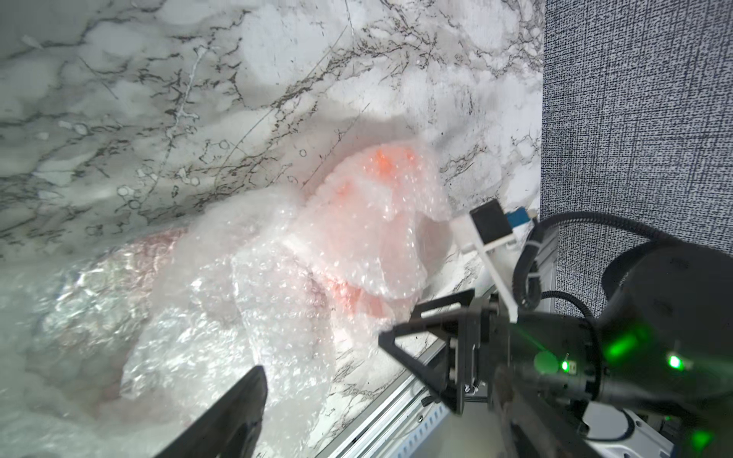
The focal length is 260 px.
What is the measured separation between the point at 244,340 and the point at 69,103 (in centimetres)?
14.6

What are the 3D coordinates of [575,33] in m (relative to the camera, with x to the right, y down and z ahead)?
(0.313, -0.292, 0.398)

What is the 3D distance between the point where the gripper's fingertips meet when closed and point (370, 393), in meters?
0.239

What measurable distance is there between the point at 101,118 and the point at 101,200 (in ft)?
0.134

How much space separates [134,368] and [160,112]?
0.138 metres

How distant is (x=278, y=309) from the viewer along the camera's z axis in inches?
6.74

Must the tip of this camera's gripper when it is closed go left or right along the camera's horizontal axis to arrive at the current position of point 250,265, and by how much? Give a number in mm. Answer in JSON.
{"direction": "left", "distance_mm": 77}

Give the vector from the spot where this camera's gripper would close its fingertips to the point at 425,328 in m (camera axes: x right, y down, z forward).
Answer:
(0.037, 0.014, 0.093)

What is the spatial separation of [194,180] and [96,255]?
63mm

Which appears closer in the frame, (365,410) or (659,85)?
(365,410)

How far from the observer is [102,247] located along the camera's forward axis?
0.144 meters

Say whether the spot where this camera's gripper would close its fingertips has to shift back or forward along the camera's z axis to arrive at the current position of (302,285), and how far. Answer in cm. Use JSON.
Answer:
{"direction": "forward", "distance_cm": 8.7}

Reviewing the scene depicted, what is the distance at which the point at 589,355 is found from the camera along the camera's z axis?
0.166m

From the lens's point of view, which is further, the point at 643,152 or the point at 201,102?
the point at 643,152

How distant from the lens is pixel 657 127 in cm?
37.7

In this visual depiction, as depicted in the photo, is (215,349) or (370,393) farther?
(370,393)

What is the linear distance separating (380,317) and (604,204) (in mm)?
496

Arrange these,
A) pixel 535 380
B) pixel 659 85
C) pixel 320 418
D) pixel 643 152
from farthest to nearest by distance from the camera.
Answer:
pixel 643 152
pixel 659 85
pixel 320 418
pixel 535 380

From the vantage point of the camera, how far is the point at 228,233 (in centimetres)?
15.8

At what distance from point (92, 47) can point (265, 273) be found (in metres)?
0.137

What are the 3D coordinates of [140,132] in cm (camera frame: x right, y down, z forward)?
(-13.2, -5.4, 14.4)

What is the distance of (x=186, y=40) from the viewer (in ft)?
0.484

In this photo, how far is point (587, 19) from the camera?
384 mm

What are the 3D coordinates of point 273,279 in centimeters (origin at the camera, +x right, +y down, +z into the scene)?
(-6.6, 2.8, 16.9)

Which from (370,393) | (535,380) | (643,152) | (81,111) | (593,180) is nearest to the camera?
(81,111)

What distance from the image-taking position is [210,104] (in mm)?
160

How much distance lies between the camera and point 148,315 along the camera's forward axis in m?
0.162
